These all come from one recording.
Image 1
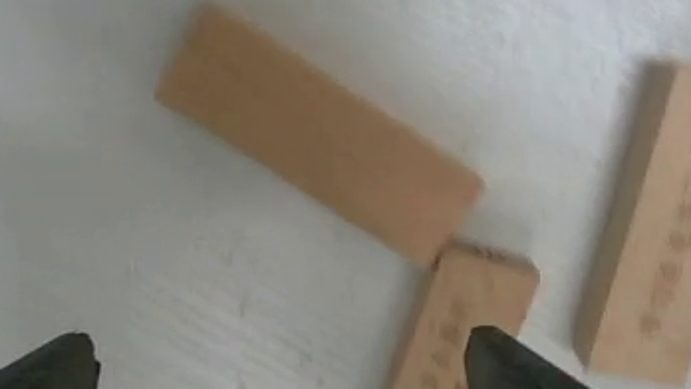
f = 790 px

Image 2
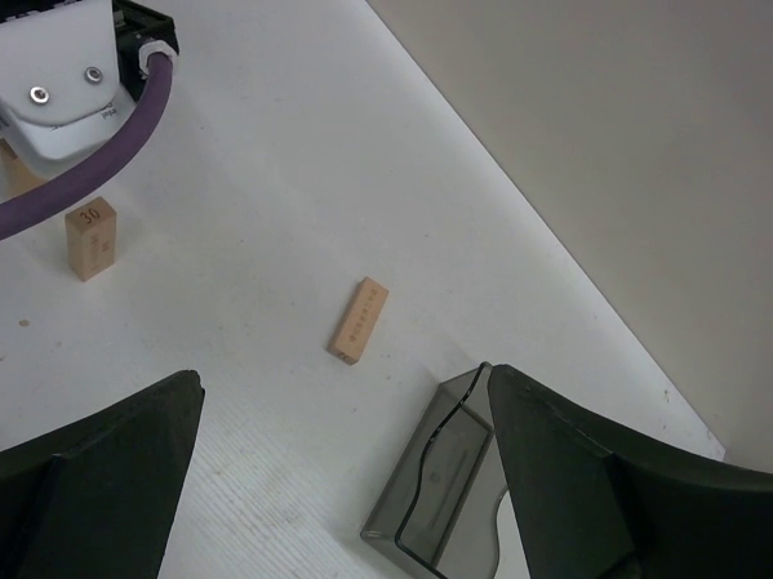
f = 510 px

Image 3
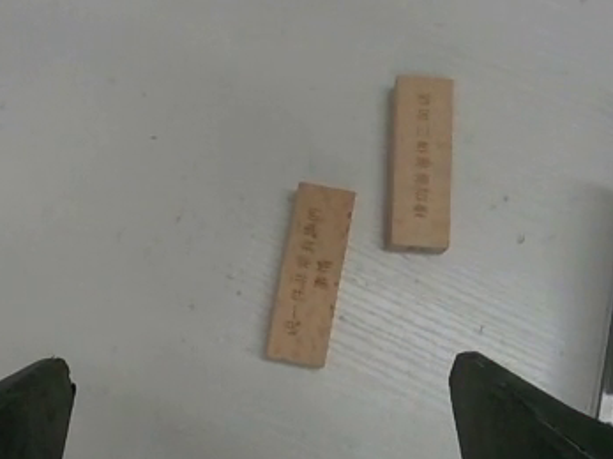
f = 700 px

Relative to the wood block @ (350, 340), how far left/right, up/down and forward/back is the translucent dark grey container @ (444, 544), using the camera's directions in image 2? 3.0 in right, 6.4 in down, 0.6 in back
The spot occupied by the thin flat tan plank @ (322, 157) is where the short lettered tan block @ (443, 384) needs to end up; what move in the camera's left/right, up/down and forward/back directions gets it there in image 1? 1.2 in left, 2.1 in up, 0.7 in back
